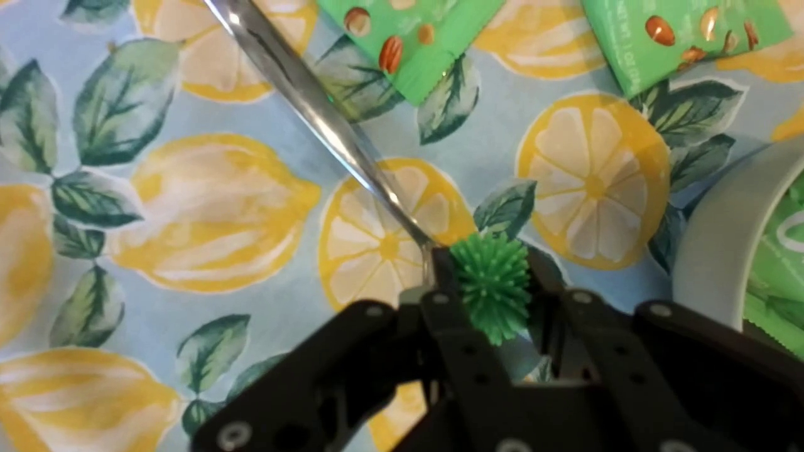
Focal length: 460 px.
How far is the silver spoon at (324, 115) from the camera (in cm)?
19.5
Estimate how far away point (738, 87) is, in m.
0.213
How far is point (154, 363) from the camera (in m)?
0.199
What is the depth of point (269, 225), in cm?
19.9
